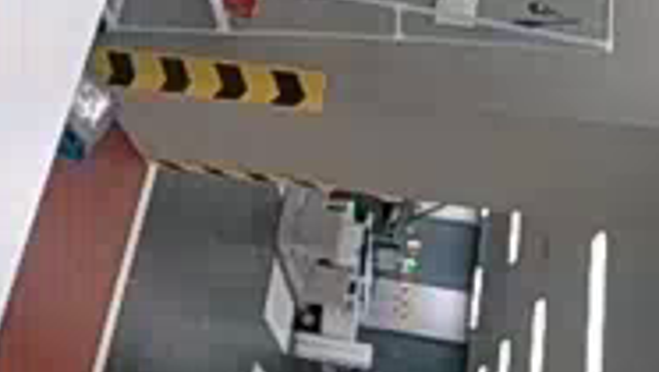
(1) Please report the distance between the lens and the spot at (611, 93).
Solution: 232 centimeters
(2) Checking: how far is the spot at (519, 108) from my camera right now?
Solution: 232 centimeters
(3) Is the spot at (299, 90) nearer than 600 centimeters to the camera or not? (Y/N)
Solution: Y
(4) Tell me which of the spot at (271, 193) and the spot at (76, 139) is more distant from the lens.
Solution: The spot at (271, 193)
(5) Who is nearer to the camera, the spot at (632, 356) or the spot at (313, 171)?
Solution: The spot at (313, 171)
